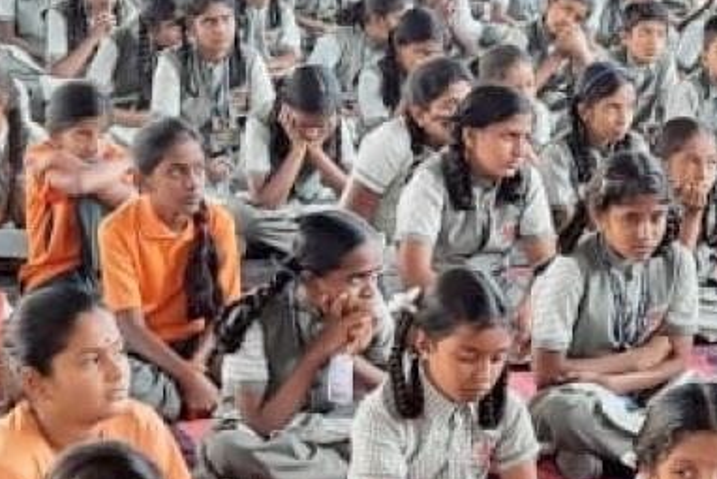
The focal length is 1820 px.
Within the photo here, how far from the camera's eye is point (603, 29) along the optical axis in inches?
262

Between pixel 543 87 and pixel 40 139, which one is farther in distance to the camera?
pixel 543 87

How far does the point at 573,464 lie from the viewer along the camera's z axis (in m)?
3.45

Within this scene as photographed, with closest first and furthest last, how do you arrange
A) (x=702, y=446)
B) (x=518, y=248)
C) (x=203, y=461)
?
(x=702, y=446), (x=203, y=461), (x=518, y=248)

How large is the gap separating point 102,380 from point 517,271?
2148 mm

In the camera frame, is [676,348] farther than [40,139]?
No

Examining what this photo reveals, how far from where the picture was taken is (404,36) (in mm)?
4997

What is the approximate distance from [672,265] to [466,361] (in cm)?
110

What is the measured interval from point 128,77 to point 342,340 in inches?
110

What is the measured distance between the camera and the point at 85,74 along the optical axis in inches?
240

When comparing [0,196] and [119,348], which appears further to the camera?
[0,196]

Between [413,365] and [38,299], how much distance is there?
0.54m

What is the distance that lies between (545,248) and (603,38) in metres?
2.77

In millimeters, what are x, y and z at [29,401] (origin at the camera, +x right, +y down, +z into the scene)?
(-432, 211, 2434)

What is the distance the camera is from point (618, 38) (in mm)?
6323

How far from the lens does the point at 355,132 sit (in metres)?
5.44

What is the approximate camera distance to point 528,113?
373 cm

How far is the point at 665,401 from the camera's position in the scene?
223 centimetres

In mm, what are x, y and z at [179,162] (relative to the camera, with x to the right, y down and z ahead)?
(-346, -149, 3548)

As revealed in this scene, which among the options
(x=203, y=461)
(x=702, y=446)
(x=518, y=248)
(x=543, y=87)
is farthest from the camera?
(x=543, y=87)

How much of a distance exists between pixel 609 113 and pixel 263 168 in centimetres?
93

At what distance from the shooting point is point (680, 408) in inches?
86.6

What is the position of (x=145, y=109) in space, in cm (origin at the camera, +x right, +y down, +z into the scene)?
(-66, -40, 571)
